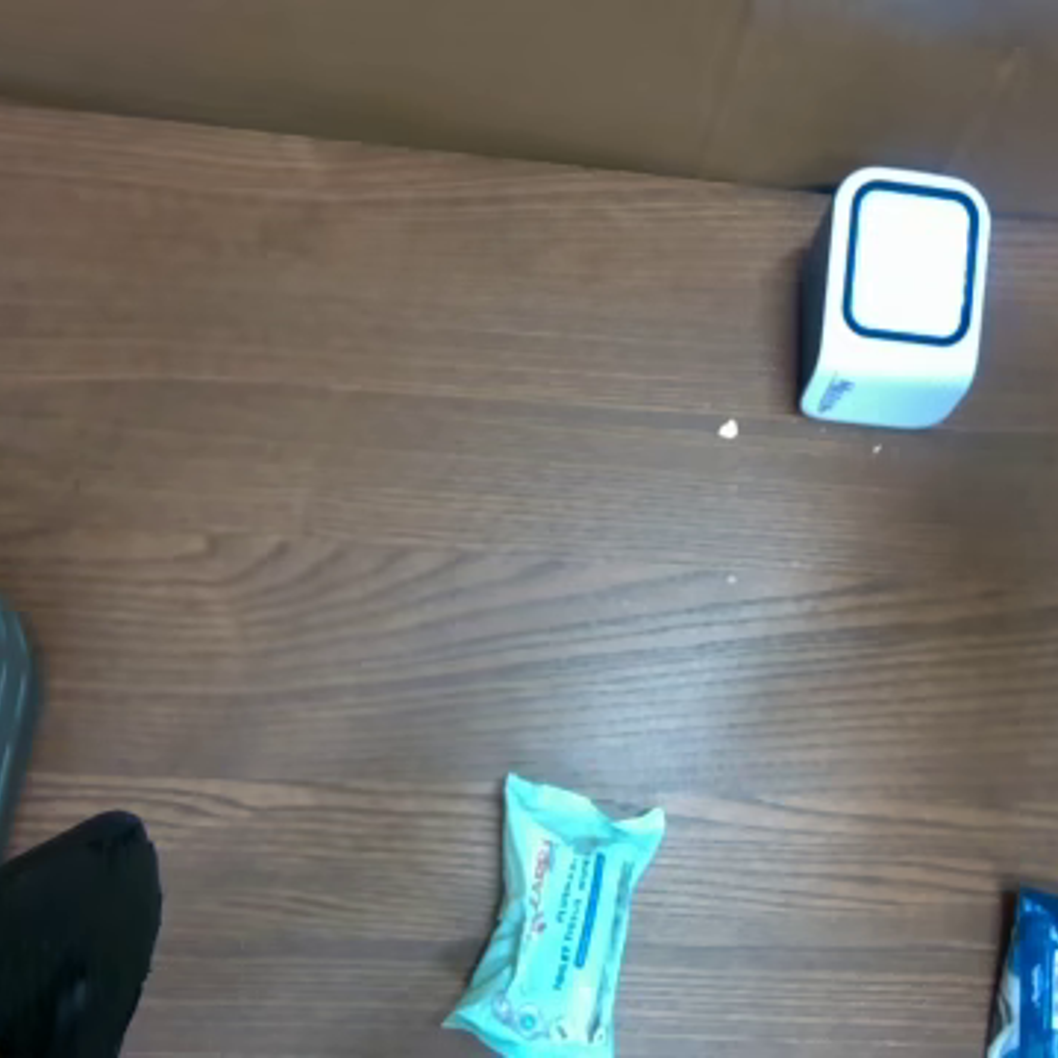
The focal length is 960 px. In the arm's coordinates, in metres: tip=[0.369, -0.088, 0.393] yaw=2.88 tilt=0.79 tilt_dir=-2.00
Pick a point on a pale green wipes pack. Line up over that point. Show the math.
Pale green wipes pack: at (536, 1009)
Spot straight below the gripper: (506, 849)
Offset right in the image ~ 0.016 m
Offset up in the image ~ -0.067 m
Image right, in the arm's axes = (cos(yaw), sin(yaw)) = (cos(2.88), sin(2.88)) = (-0.966, 0.259)
Image up, in the arm's axes = (-sin(yaw), cos(yaw)) = (-0.259, -0.966)
Move = offset right * image right + offset up * image up = 0.016 * (-0.966, 0.259) + (-0.067) * (-0.259, -0.966) = (0.002, 0.069) m
Target = tip + move = (0.369, -0.088) + (0.002, 0.069) = (0.371, -0.019) m
Distance to move = sqrt(0.002**2 + 0.069**2) = 0.069 m
Lined up to begin with (within 0.02 m)? 0.069 >= 0.02, so no
